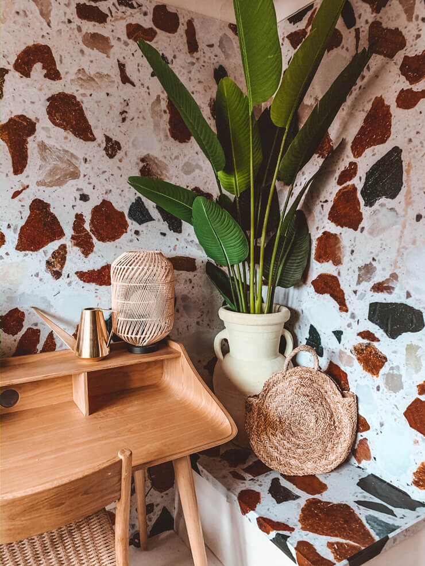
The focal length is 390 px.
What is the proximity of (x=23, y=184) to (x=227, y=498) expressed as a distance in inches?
51.8

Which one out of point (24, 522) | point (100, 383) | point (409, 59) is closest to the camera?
point (24, 522)

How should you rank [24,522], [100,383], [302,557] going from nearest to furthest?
[24,522] → [302,557] → [100,383]

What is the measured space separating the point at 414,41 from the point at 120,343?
4.79 feet

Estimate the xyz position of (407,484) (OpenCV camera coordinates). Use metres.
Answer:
(0.65, 0.67, 1.30)

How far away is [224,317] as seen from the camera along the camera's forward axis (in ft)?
5.26

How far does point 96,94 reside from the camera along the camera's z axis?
1.49 m

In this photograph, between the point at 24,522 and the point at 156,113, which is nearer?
the point at 24,522

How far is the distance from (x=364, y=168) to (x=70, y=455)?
135cm

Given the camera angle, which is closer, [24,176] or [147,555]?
[24,176]

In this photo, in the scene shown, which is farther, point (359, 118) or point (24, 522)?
point (359, 118)

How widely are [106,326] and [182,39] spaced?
1.24 m

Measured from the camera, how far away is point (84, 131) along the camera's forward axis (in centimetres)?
148

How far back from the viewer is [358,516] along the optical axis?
1.20 m

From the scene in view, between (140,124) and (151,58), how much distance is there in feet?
1.07

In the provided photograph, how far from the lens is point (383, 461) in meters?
1.37

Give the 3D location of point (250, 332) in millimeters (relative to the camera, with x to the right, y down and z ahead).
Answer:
(150, 195, 1543)

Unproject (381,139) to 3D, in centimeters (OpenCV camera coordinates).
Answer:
(58, -50, 136)

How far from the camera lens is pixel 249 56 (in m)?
1.24

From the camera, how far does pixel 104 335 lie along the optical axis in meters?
1.37

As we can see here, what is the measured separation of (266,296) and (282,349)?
298 mm

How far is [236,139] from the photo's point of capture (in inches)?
57.0

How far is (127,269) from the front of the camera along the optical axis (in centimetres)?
143
